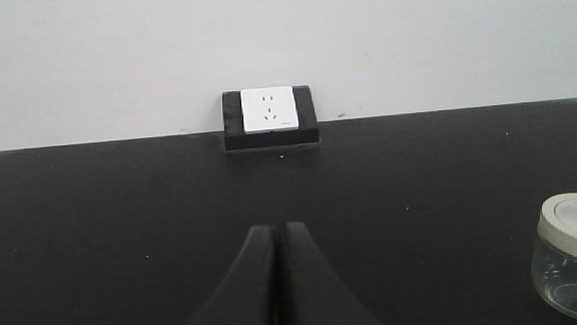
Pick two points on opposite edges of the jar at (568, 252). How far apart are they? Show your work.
Actual size ≈ 9.7 cm
Edges: (568, 193), (568, 316)
Size in pixels = 316 - 193 = 123 px
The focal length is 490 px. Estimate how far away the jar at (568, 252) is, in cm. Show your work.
Distance from the camera = focal length × actual size / size in pixels = 490 × 9.7 / 123 = 38.6 cm
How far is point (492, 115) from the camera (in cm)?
81.7
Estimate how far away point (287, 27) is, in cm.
78.0
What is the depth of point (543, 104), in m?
0.856
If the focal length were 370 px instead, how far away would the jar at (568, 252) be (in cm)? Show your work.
Distance from the camera = focal length × actual size / size in pixels = 370 × 9.7 / 123 = 29.2 cm
